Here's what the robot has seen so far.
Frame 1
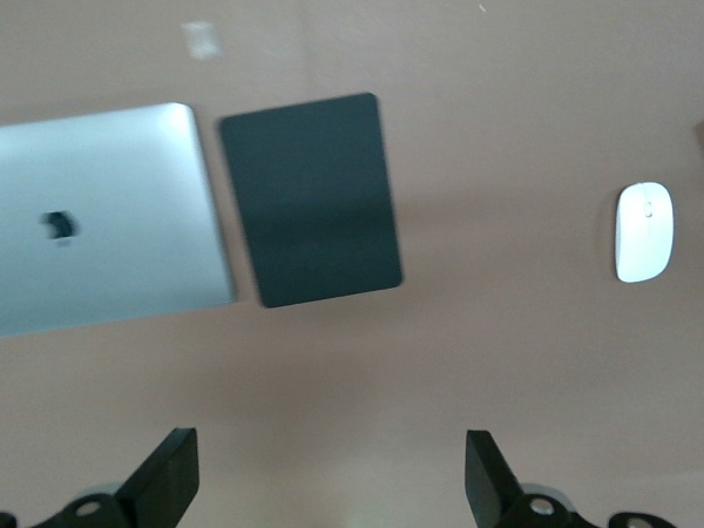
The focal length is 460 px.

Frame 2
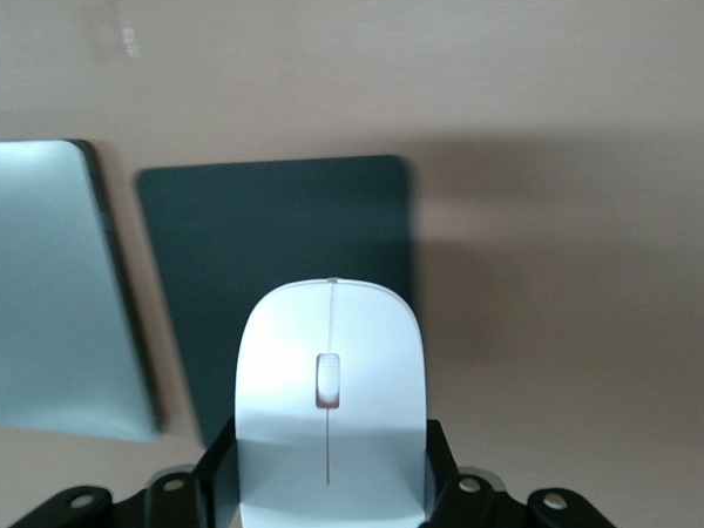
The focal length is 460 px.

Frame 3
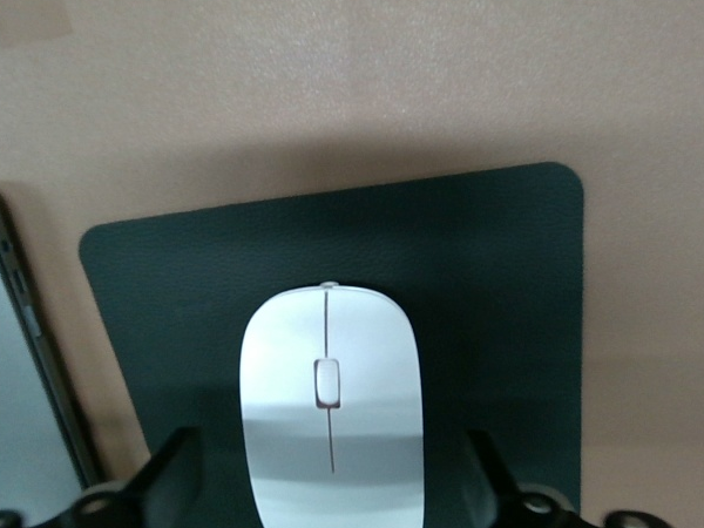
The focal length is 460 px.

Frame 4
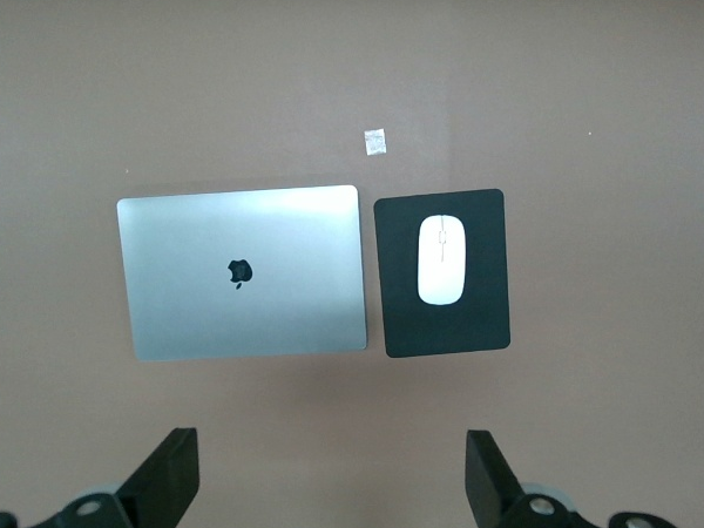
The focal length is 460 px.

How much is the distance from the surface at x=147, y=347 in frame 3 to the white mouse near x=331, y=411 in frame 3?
Approximately 0.07 meters
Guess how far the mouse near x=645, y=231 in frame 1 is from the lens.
Approximately 0.49 meters
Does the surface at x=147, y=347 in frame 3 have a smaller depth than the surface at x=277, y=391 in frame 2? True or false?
False
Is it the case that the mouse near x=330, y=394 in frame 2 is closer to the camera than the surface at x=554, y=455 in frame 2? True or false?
True
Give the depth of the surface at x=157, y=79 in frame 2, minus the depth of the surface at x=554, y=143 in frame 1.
-0.23 meters
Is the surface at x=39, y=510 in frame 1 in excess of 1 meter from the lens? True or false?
False
